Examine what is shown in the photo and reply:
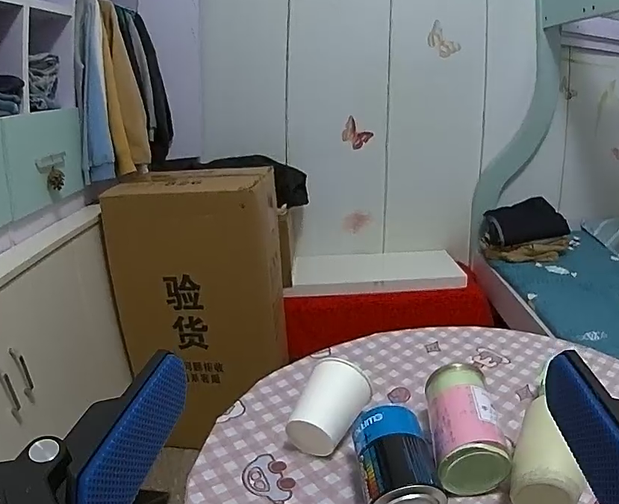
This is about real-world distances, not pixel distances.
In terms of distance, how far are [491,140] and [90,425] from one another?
6.201 feet

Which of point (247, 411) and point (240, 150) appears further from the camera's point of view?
point (240, 150)

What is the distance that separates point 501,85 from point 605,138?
0.57 metres

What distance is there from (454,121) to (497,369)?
1.39m

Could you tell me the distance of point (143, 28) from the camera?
1447 millimetres

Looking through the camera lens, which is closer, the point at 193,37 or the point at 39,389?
the point at 39,389

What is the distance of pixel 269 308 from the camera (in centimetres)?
121.8

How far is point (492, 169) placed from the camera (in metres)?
1.75

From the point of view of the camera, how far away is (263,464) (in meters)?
0.42

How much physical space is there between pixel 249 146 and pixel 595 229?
1538 millimetres

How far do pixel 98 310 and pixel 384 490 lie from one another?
1.02 metres

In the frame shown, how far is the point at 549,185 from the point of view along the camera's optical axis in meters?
1.77

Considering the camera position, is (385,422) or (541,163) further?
(541,163)

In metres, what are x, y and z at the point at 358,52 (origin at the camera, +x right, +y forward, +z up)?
(0.173, 1.637, 0.761)

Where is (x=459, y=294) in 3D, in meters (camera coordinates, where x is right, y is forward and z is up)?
(0.519, 1.535, -0.151)

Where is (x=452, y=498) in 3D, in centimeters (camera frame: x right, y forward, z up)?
(12.2, 35.7, -22.5)

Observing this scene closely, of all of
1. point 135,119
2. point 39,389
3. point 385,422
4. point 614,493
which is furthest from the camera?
point 135,119

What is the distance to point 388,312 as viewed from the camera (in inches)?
60.60

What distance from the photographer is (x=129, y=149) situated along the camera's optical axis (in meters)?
1.27

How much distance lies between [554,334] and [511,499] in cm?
97.5

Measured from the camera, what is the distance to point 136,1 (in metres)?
1.49

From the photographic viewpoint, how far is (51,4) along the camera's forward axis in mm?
958

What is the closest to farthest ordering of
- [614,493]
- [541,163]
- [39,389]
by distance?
1. [614,493]
2. [39,389]
3. [541,163]
